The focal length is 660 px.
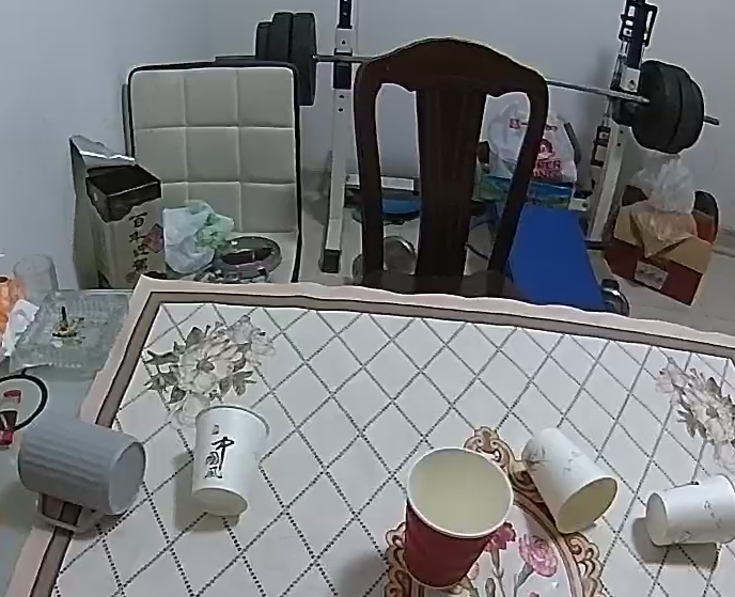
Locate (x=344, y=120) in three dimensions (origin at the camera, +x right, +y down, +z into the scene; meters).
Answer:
(-0.064, -0.639, 2.290)

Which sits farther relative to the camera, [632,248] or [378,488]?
[632,248]

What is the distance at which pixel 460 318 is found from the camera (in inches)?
33.72

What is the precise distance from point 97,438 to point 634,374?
2.125ft

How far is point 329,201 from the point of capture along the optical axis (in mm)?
2423

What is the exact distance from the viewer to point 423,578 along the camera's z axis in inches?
20.87

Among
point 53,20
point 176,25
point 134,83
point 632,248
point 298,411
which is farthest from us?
point 632,248

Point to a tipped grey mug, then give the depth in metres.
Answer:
(81, 468), 0.527 metres

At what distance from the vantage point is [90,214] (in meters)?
1.238

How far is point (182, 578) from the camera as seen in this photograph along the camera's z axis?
0.521 m

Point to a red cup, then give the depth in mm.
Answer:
(455, 521), 485 mm

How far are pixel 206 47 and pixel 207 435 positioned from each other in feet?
6.473

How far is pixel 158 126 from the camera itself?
147.8cm

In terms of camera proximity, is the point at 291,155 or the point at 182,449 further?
the point at 291,155

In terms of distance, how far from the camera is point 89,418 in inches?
26.11

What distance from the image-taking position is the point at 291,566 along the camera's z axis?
543 mm

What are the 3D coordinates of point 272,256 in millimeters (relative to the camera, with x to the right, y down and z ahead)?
(-212, -96, 1488)

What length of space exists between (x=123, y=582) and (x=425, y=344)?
0.455 m

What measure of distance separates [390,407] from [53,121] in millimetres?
842
